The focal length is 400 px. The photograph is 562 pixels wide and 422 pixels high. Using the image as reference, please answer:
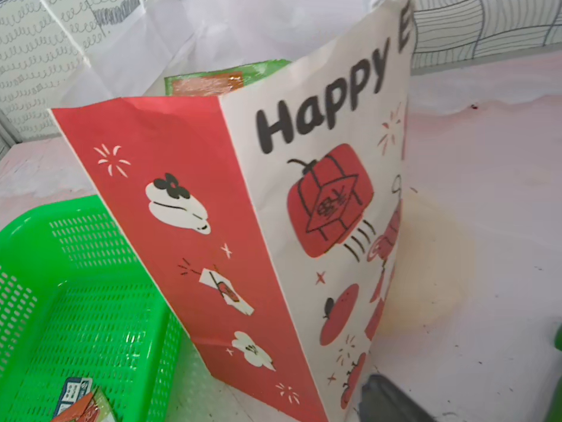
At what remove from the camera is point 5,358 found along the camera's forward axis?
388 millimetres

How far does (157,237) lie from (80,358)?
0.25m

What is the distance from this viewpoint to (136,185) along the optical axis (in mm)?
202

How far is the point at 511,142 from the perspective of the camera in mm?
461

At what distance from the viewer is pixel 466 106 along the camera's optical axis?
1.673 ft

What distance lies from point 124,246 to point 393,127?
0.33 meters

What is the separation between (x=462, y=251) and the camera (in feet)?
1.30

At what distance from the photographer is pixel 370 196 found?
220 mm

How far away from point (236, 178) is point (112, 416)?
28.8 cm

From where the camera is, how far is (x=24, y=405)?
1.216 feet

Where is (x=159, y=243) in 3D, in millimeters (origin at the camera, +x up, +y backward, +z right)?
(-19, -236, -74)

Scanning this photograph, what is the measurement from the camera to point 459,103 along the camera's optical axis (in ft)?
1.69

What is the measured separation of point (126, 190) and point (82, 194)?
45.1cm

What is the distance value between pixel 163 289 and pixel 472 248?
264 millimetres

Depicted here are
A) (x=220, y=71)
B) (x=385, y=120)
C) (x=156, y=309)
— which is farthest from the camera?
(x=220, y=71)

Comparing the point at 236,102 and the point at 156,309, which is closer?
the point at 236,102

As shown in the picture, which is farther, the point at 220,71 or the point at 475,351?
the point at 475,351

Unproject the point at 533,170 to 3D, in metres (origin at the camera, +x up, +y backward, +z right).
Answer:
(0.038, -0.435, 0.215)

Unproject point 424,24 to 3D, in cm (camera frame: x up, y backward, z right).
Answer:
(22.4, -55.9, 17.2)

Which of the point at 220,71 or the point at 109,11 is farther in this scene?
the point at 109,11

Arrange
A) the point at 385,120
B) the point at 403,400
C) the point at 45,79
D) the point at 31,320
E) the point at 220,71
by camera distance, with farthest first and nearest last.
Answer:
the point at 45,79 > the point at 31,320 > the point at 220,71 > the point at 385,120 > the point at 403,400

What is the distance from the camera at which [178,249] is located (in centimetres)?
23.5

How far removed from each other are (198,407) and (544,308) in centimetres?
26.6
